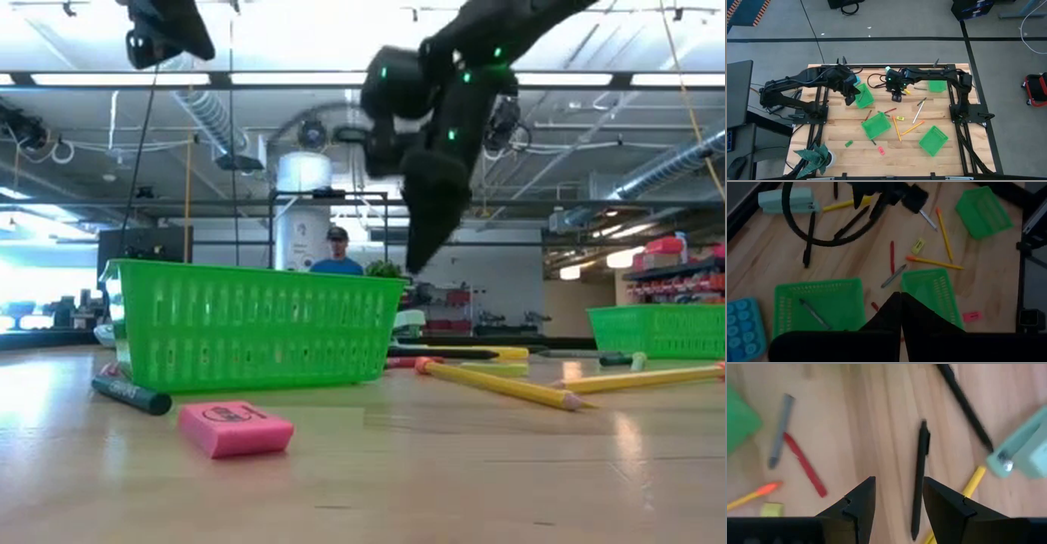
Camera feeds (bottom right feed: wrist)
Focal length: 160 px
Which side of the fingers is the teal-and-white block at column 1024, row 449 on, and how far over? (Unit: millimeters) Right 129 mm.
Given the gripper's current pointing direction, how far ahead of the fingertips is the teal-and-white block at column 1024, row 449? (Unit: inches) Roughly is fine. About 2 in.
